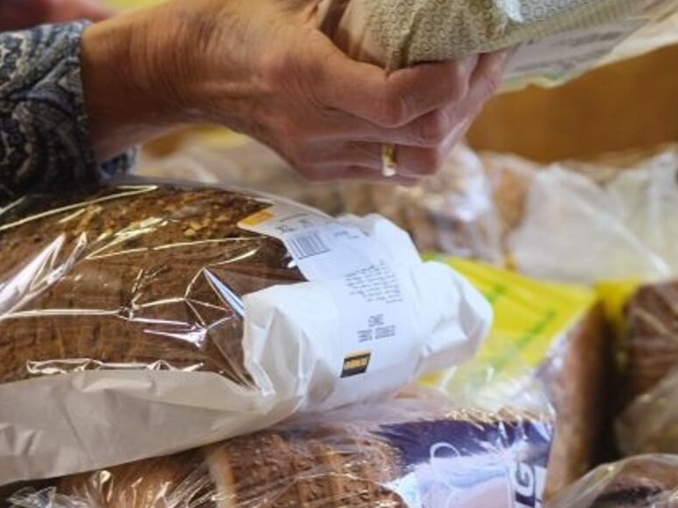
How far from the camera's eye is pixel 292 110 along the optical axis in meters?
0.95

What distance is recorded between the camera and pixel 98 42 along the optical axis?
0.99m

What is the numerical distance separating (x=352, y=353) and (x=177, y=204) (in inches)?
6.1

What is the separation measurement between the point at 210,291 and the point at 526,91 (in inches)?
40.7

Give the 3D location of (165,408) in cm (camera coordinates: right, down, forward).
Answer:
(-9, 8, 88)

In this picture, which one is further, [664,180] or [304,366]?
[664,180]

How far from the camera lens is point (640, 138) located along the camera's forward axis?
6.29ft

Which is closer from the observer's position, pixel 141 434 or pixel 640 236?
pixel 141 434

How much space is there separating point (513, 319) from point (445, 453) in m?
0.28

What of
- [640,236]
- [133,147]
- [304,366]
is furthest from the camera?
[640,236]

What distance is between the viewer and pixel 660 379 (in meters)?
1.21

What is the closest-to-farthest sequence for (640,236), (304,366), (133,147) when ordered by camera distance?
(304,366), (133,147), (640,236)

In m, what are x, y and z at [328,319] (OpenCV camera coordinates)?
(-0.01, 0.03, 0.87)

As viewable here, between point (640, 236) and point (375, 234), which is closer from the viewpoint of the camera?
point (375, 234)

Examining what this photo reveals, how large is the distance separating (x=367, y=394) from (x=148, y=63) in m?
0.24

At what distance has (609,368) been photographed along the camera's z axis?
1.27m

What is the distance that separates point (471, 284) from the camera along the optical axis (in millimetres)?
1105

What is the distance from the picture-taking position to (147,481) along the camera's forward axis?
2.89ft

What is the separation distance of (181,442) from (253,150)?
0.53 metres

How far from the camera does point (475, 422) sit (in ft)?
3.06

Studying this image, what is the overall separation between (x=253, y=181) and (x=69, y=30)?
348 mm

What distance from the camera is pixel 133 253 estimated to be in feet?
3.06

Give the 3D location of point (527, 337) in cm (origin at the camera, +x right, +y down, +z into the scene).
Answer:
(12, 5, 114)
